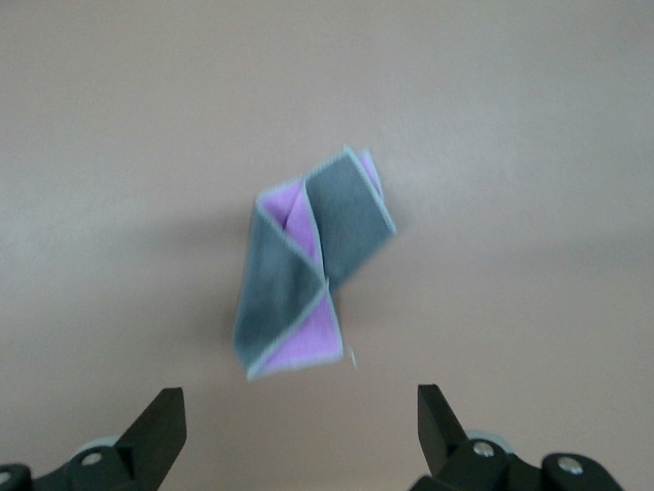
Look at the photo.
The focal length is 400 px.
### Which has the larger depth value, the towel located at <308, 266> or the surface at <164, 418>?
towel located at <308, 266>

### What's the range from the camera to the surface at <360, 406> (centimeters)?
41.0

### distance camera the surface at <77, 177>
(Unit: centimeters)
38.9

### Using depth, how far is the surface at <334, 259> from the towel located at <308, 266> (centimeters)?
2.7

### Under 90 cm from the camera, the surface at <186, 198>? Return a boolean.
True

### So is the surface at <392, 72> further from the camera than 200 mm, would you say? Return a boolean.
True

